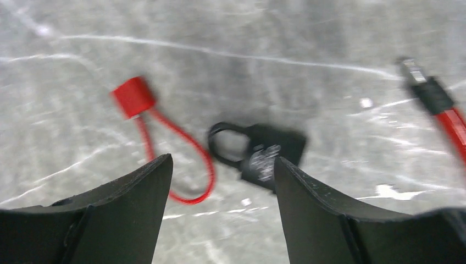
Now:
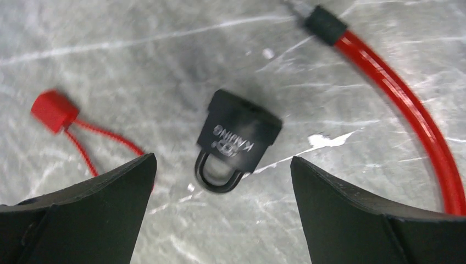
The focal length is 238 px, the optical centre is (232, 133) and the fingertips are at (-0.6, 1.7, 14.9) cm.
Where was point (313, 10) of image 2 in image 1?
[426, 80]
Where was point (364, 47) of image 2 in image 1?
[463, 125]
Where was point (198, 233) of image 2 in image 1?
[237, 245]
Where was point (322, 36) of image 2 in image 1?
[427, 104]
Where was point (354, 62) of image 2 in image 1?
[446, 133]
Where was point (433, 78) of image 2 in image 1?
out of view
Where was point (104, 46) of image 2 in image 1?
[205, 50]
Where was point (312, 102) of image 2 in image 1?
[392, 156]
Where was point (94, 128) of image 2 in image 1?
[166, 122]
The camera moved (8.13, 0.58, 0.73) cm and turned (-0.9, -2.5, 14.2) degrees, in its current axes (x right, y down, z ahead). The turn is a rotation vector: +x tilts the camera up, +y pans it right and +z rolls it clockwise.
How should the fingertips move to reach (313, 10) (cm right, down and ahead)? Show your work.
Same point in image 1: (426, 80)
Lens distortion: small
Corrected for the turn = (426, 80) rotated by (0.9, 2.5, -14.2) degrees = (424, 25)
Shift in x = 424 - 313 = 111 px
Pixels from centre = 424 - 232 = 192 px
Depth = (focal length × move right - pixels from centre × move ahead) / shift = (238 × 8.13 - 192 × 0.73) / 111 = (1934.94 - 140.16) / 111 = 1794.78 / 111 = 16.2 cm
Right of the camera = (x - centre x) × depth / focal length = (313 - 232) × 16.2 / 238 = 5.5 cm
Down from the camera = (y - centre y) × depth / focal length = (10 - 133) × 16.2 / 238 = -8.4 cm
From the fingertips = (right, down, depth) - fingertips = (5.5, -8.4, 16.2) - (-0.6, 1.7, 14.9) = (6.1, -10.1, 1.3) cm
Between the fingers? no
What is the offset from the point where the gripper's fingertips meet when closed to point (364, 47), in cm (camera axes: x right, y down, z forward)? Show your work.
Same point in image 1: (463, 125)
Lens distortion: small
Corrected for the turn = (463, 125) rotated by (0.9, 2.5, -14.2) degrees = (475, 60)
Shift in x = 475 - 364 = 111 px
Pixels from centre = 475 - 232 = 243 px
Depth = (focal length × move right - pixels from centre × move ahead) / shift = (238 × 8.13 - 243 × 0.73) / 111 = (1934.94 - 177.39) / 111 = 1757.55 / 111 = 15.8 cm
Right of the camera ≈ 8.9 cm
Down from the camera ≈ -5.8 cm
From the fingertips = (right, down, depth) - fingertips = (8.9, -5.8, 15.8) - (-0.6, 1.7, 14.9) = (9.5, -7.5, 0.9) cm
Between the fingers? no
